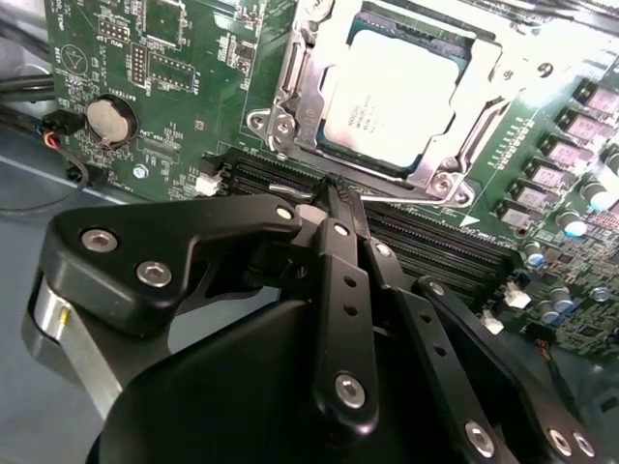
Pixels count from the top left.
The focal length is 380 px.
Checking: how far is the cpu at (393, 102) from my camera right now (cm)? 14.3
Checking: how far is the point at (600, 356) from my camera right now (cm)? 20.3
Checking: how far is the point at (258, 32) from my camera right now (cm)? 14.5
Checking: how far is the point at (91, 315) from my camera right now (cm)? 7.1
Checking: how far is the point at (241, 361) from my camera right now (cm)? 7.0
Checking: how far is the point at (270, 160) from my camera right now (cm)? 17.5
